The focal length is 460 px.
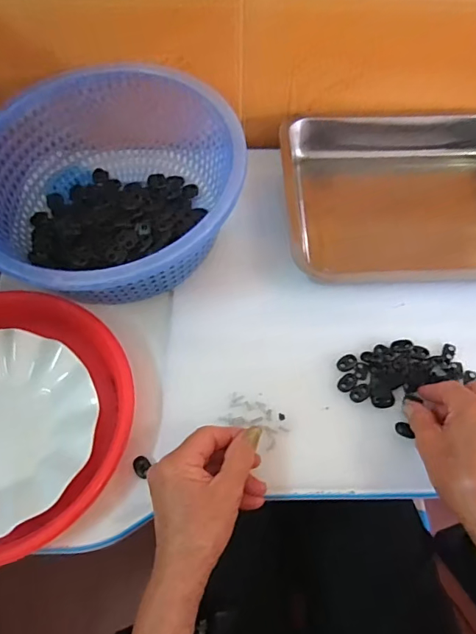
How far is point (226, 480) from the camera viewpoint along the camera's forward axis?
35.5cm

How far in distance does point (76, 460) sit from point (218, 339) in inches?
6.99

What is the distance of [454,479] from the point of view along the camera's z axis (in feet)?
1.12

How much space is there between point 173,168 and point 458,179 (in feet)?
1.16

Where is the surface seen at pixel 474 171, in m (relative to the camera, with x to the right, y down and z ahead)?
(0.294, -0.178, 0.584)

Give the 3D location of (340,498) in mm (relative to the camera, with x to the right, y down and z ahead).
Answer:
(94, 165, 404)

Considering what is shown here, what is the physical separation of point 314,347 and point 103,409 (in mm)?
217

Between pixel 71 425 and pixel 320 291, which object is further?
pixel 320 291

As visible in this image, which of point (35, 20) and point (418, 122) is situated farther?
point (418, 122)

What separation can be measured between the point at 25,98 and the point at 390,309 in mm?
448

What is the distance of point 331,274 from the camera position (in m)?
0.50

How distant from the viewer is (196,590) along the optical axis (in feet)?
1.06

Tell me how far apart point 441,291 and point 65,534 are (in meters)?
0.43

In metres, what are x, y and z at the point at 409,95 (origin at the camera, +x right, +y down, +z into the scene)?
(0.215, -0.273, 0.595)

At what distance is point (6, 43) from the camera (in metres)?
0.52

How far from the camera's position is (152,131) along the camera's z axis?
56.9 cm

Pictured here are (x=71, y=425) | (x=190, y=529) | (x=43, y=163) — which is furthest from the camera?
(x=43, y=163)

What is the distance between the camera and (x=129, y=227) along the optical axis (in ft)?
1.57

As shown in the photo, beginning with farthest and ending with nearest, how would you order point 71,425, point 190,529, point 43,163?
point 43,163
point 71,425
point 190,529

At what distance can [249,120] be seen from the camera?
23.83 inches

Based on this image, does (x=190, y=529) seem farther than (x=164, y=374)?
No

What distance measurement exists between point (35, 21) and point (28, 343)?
33.7 centimetres

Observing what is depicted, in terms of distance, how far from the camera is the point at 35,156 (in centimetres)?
54.5
